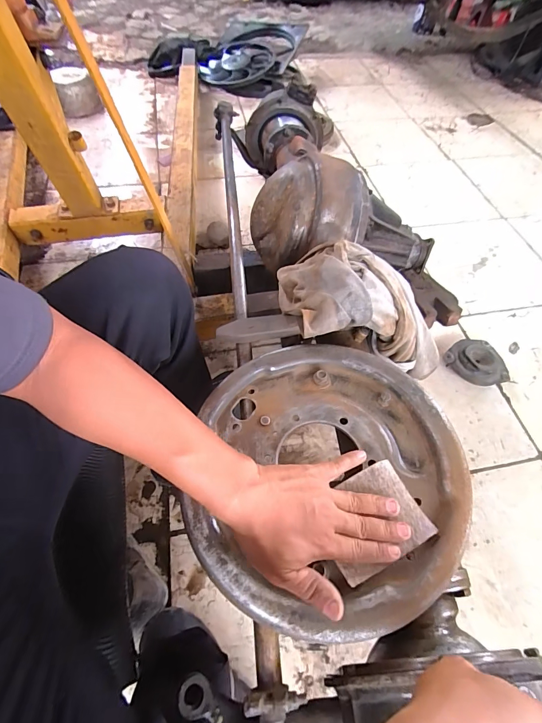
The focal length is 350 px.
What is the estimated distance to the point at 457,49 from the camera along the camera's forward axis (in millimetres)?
1573

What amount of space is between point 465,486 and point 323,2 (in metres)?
2.703

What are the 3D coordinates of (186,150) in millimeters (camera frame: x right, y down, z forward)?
(-259, -651, 1064)

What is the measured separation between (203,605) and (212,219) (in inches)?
39.82

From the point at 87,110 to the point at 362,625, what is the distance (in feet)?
5.836

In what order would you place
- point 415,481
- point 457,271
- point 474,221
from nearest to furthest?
point 415,481 < point 457,271 < point 474,221

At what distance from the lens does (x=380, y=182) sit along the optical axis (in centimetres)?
130.3

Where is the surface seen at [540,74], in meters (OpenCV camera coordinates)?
(1.158, -1.235, 1.471)

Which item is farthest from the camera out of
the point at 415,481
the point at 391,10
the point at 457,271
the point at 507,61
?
the point at 391,10

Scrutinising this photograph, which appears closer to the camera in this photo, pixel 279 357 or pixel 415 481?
pixel 415 481

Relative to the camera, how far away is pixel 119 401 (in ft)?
0.948

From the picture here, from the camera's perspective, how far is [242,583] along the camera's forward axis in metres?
0.326

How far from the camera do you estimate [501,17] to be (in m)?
1.654

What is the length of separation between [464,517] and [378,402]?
14.3 centimetres

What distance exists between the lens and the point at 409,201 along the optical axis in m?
1.232

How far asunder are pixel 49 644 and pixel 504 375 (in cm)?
92.1

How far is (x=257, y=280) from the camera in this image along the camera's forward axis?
2.739 ft

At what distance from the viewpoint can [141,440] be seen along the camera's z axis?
29.3 centimetres

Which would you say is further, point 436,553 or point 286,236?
point 286,236

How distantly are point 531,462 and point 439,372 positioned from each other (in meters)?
0.258

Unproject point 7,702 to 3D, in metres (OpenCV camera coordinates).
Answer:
(-0.184, 0.238, 0.252)

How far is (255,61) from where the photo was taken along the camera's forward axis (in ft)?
5.026

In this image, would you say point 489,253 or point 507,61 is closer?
point 489,253
